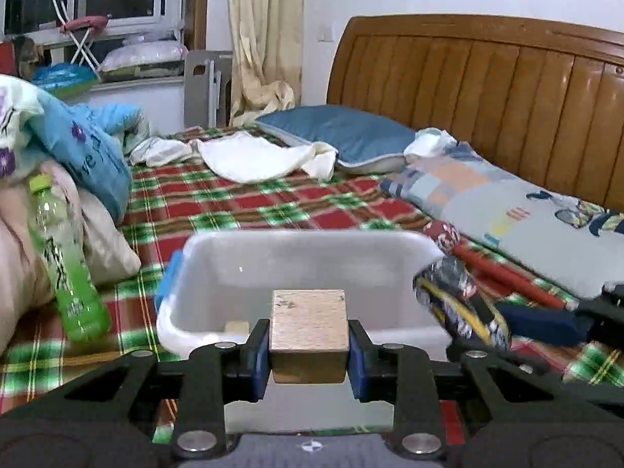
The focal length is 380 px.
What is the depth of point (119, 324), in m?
0.449
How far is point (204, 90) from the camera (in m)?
1.966
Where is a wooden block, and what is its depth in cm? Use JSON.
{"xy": [308, 334], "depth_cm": 12.8}
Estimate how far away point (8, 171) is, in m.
0.353
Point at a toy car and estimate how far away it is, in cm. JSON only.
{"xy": [459, 301], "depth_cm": 17.0}
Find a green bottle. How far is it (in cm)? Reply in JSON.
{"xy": [66, 258], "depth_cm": 38.1}
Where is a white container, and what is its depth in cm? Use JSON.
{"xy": [201, 288], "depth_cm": 38.0}
